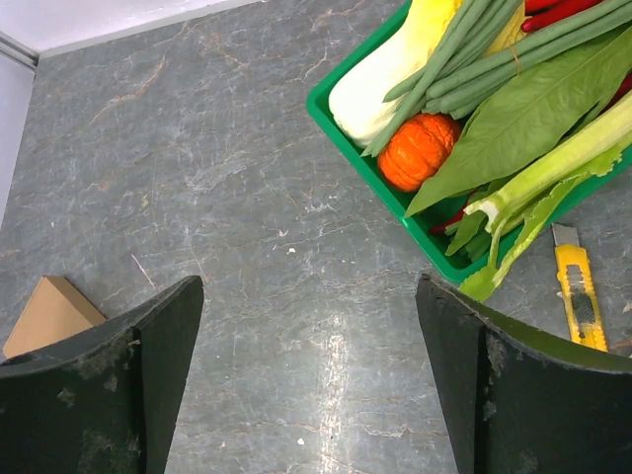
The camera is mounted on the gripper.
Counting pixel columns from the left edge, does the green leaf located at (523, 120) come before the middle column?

no

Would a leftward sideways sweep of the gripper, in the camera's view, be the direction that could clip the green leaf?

no

